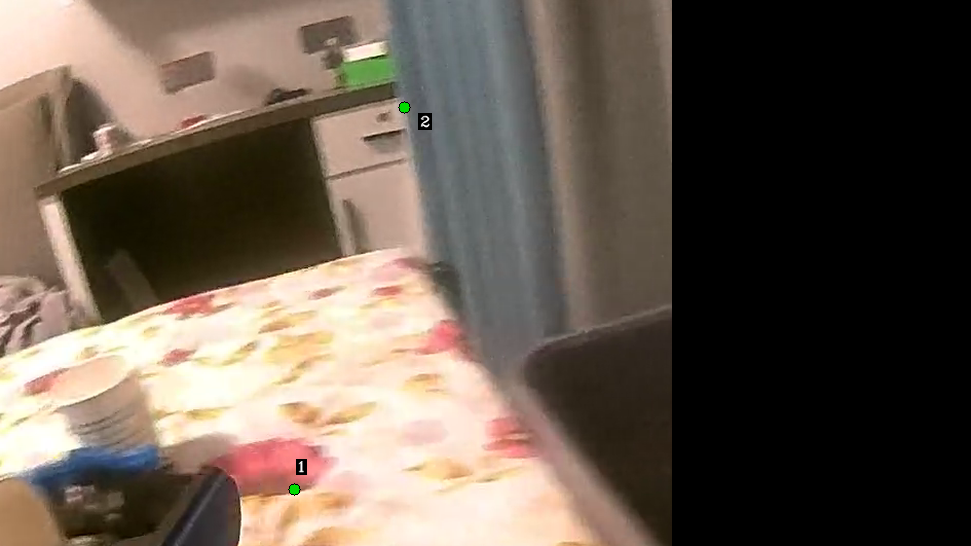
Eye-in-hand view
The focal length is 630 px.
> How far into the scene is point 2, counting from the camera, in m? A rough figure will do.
Roughly 1.4 metres
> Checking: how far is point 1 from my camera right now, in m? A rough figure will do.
Roughly 0.4 metres
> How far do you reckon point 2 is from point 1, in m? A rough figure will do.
Roughly 1.2 metres
